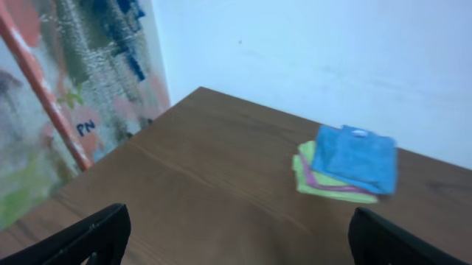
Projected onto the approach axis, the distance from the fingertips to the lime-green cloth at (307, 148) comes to 38.1 cm.
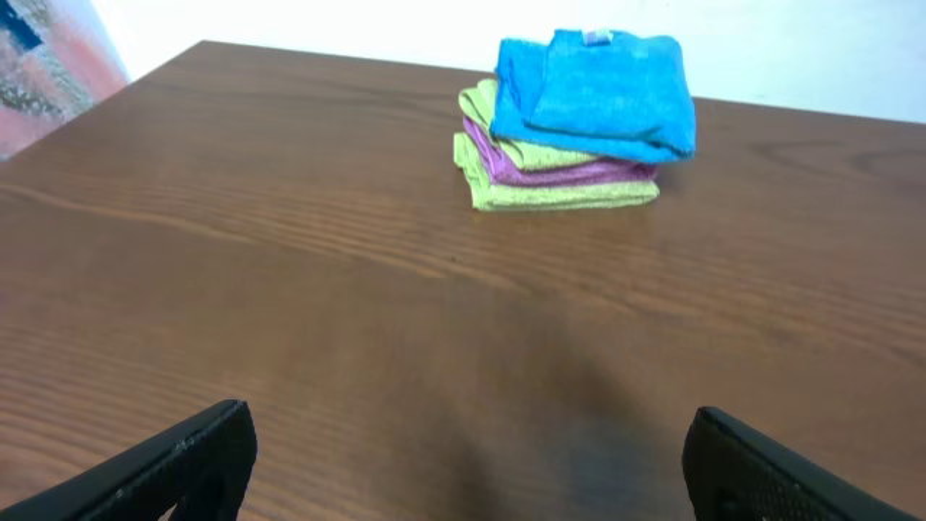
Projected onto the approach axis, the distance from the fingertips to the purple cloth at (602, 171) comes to 30.0 cm.
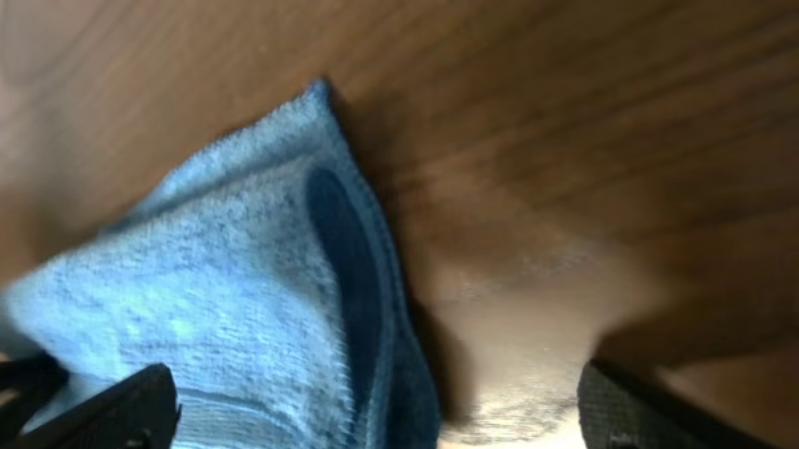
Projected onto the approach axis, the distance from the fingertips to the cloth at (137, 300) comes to 7.3 cm.
